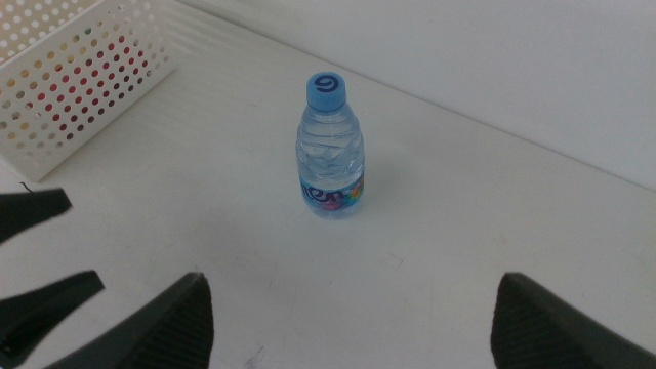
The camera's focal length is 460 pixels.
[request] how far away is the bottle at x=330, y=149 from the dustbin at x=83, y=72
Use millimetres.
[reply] Roughly 292 millimetres.
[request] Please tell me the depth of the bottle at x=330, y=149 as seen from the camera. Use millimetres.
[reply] Roughly 394 millimetres.
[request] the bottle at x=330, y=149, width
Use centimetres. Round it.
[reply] Roughly 6 centimetres.
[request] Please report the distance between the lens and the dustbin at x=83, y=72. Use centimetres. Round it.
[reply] Roughly 49 centimetres.
